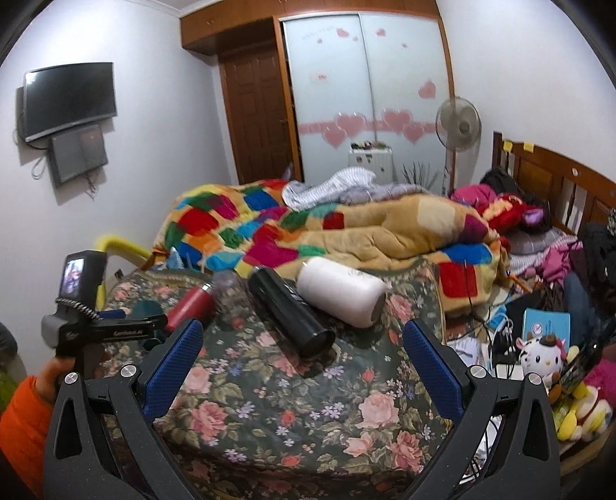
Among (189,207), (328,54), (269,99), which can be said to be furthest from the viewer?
(269,99)

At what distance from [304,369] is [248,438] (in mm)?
133

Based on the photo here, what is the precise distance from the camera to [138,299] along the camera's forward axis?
642mm

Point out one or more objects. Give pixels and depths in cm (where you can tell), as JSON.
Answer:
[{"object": "wooden headboard", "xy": [554, 181]}, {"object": "colourful patchwork blanket", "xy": [308, 227], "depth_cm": 87.3}, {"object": "white cup", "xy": [343, 292], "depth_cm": 34.5}, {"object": "black flask", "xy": [293, 308], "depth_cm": 35.0}]

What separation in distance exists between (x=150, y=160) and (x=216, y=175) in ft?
3.682

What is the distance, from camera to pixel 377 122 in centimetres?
182.7

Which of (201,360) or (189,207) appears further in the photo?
(189,207)

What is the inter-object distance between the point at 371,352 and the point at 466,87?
2224 millimetres

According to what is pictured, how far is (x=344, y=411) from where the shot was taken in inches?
10.17

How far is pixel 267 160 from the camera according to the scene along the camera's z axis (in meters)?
2.802

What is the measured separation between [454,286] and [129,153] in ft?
6.560

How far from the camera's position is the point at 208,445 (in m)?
0.227

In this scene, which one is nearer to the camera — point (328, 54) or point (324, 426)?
point (324, 426)

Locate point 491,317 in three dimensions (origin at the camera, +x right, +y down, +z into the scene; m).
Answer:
(0.570, 0.187, 0.519)

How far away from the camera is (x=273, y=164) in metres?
2.816

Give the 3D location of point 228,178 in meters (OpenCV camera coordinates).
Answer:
(-0.932, -0.992, 2.909)

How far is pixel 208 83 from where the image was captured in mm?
2189

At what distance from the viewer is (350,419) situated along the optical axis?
247 mm
